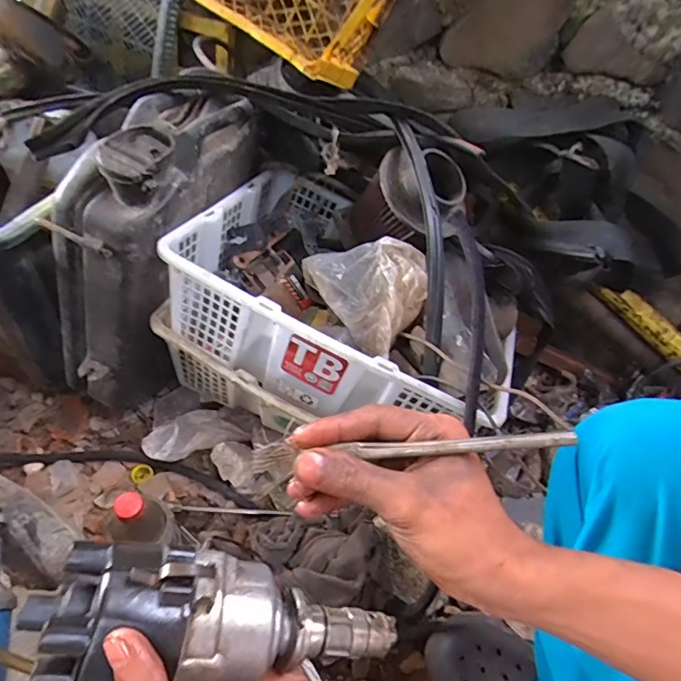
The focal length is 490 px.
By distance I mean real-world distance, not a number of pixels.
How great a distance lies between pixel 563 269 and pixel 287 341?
16.92 inches

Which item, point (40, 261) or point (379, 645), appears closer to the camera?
point (379, 645)

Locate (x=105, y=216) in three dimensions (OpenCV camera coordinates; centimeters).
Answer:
(-26.8, -14.2, 55.9)

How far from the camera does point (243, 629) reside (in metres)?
0.247

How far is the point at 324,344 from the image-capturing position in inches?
22.70

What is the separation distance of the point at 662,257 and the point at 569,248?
202mm

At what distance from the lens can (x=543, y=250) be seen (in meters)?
0.717

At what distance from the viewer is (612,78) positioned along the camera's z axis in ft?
2.294

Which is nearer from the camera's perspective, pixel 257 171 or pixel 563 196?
pixel 563 196

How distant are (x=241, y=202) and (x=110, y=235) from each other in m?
0.224

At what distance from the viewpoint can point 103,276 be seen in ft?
1.983

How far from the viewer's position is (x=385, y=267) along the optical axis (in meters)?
0.616

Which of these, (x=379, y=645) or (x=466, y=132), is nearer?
(x=379, y=645)

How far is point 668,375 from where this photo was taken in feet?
2.617

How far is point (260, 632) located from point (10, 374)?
790mm

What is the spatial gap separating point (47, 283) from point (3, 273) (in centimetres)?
6.3

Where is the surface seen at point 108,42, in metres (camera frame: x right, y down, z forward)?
(-0.418, -0.536, 0.878)

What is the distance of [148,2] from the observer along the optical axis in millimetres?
831

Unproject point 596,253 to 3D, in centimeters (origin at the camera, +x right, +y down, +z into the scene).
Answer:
(33.0, -11.2, 62.9)

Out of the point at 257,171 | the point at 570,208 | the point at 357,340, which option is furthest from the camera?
the point at 257,171

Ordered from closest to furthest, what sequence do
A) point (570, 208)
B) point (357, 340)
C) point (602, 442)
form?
point (602, 442), point (357, 340), point (570, 208)

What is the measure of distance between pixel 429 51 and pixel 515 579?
2.649 ft

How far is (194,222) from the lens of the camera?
2.128ft
